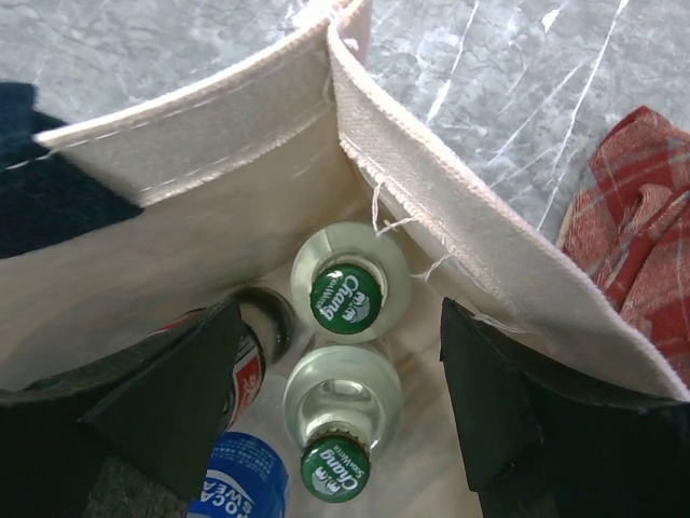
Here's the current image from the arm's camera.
The distance from the camera to the blue-capped bottle at (242, 486) comes out to 196 mm.
The red plaid cloth at (635, 216) lies at roughly 292 mm from the camera.
The distance separating the dark red-labelled bottle at (254, 356) and the red plaid cloth at (635, 216) is roughly 270 mm.
